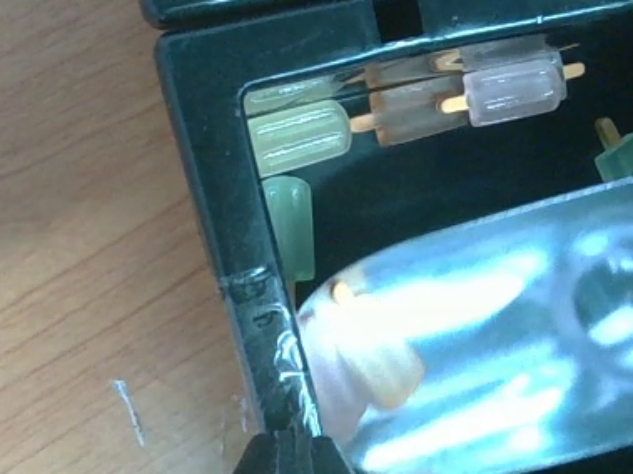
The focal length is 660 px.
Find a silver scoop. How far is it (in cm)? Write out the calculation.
Location: (603, 319)
Opposite edges: (541, 203), (606, 451)
Apparent size = sqrt((606 - 541)^2 + (451 - 203)^2) = 256 px
Physical size ≈ 5.8 cm
Distance from the camera = focal length * physical size / apparent size = 660 * 5.8 / 256 = 15.0 cm
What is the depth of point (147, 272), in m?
0.17
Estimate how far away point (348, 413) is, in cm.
14.6
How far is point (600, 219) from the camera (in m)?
0.15
